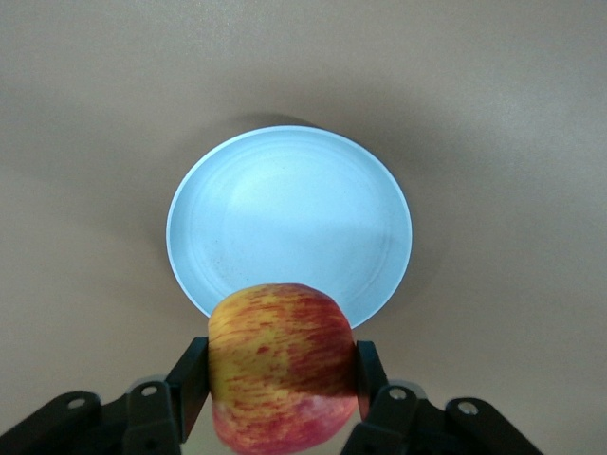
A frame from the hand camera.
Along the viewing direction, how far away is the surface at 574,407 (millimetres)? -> 429 millimetres
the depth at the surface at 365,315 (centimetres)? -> 33.3 centimetres
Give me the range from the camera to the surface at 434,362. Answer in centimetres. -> 39.3 centimetres
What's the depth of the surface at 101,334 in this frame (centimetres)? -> 36.3 centimetres
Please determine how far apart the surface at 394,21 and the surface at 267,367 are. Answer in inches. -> 9.6 inches
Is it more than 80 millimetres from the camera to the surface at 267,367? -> yes
